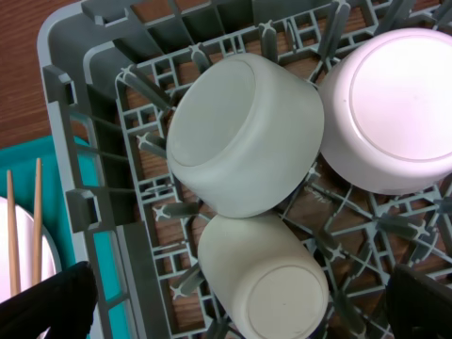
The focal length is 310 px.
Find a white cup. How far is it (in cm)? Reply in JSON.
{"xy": [407, 92], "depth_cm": 18.8}
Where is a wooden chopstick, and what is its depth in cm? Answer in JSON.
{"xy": [13, 241], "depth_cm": 28.6}
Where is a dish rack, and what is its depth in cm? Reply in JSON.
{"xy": [126, 50], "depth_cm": 27.9}
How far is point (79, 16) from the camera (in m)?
0.226
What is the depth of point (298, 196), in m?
0.281
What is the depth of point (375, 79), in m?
0.191
